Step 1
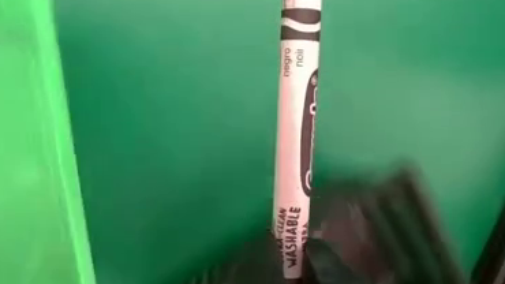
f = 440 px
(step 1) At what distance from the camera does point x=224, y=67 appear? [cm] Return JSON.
{"result_cm": 21.1}
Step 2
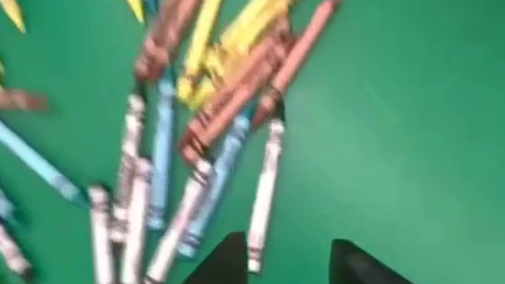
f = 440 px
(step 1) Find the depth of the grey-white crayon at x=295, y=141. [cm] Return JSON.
{"result_cm": 9.8}
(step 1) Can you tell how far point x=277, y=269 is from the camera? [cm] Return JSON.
{"result_cm": 8.3}
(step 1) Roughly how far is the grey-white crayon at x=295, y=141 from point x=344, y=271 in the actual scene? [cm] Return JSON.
{"result_cm": 3.0}
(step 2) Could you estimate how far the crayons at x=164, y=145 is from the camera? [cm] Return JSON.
{"result_cm": 25.7}
